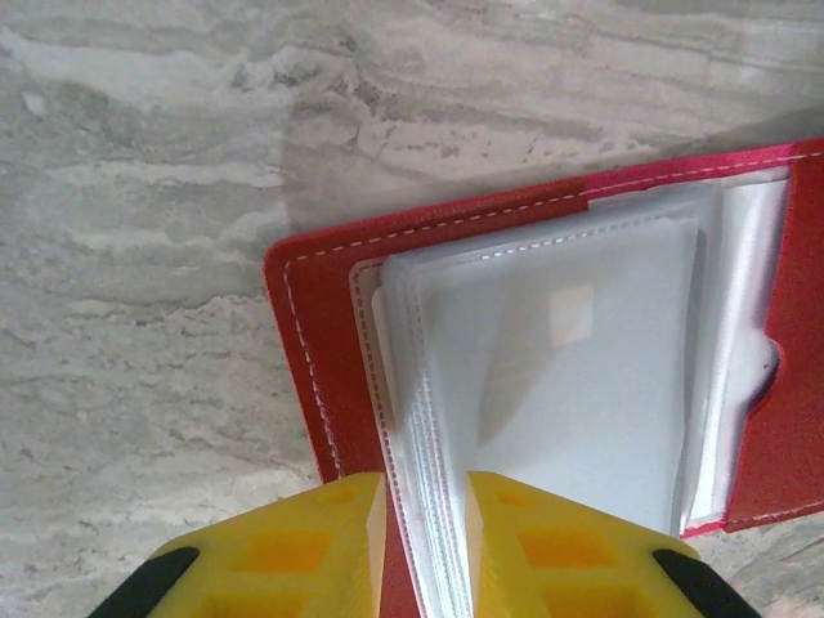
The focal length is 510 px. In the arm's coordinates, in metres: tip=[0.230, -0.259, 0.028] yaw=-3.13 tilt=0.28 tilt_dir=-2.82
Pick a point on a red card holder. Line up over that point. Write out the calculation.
Red card holder: at (316, 271)
Where the gripper would land: (417, 480)
Gap right in the picture ≈ -0.017 m
Gap up in the picture ≈ 0.042 m
Picture right, in the arm's axes = (cos(yaw), sin(yaw)) = (cos(-3.13), sin(-3.13)) = (-1.000, -0.012)
Picture up, in the arm's axes = (-sin(yaw), cos(yaw)) = (0.012, -1.000)
Move = gap right × picture right + gap up × picture up = -0.017 × (-1.000, -0.012) + 0.042 × (0.012, -1.000) = (0.018, -0.042) m
New position = tip + move = (0.230, -0.259) + (0.018, -0.042) = (0.248, -0.301) m
Length of the move = √(0.018² + (-0.042)²) = 0.046 m
Lined up before the move (within 0.02 m)? 0.046 ≥ 0.02, so no
